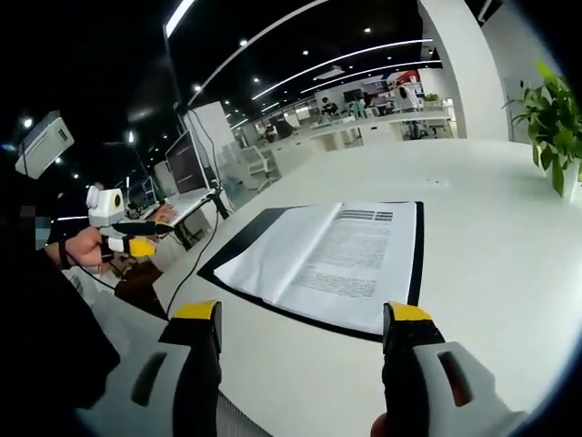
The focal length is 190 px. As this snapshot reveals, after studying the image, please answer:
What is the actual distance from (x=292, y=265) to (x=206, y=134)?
15.105 ft

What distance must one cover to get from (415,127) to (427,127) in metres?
0.34

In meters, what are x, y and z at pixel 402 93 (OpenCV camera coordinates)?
(2.351, -2.920, 3.132)

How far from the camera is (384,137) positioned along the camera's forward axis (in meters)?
2.05

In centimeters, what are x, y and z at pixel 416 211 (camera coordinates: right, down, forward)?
(24.4, -2.3, 34.4)

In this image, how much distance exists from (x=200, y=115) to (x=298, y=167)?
428.1cm

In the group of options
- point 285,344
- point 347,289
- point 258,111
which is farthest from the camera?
point 258,111

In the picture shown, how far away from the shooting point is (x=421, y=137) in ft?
11.01

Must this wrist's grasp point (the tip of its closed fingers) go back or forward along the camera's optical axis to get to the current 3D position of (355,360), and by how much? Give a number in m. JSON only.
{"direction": "forward", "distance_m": 0.041}

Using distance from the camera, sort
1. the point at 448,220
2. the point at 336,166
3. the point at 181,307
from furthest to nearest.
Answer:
1. the point at 336,166
2. the point at 181,307
3. the point at 448,220

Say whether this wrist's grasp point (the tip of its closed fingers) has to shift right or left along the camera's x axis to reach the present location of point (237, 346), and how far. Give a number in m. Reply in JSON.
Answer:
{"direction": "left", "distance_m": 0.092}

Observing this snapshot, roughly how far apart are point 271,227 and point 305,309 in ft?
1.00

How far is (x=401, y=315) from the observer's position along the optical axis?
0.07m

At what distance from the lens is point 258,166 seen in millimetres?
3328

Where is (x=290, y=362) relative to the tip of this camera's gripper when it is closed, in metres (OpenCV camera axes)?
(-0.013, 0.108, 0.063)

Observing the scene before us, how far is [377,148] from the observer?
87.0 centimetres

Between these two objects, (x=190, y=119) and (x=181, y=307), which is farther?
(x=190, y=119)

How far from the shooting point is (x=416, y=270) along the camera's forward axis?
9.22 inches

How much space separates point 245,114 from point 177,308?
5.30 meters

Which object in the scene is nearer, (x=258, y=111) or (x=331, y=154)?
(x=331, y=154)

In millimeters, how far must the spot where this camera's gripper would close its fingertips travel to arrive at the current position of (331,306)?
125

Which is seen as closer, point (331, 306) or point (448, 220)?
point (331, 306)

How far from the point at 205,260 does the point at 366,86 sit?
5.34 m

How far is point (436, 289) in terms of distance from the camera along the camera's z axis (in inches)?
7.68

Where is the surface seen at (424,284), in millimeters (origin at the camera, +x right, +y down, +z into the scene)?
(171, 84, 211)

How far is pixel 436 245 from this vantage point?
254mm

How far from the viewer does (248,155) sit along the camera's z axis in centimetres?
333.4
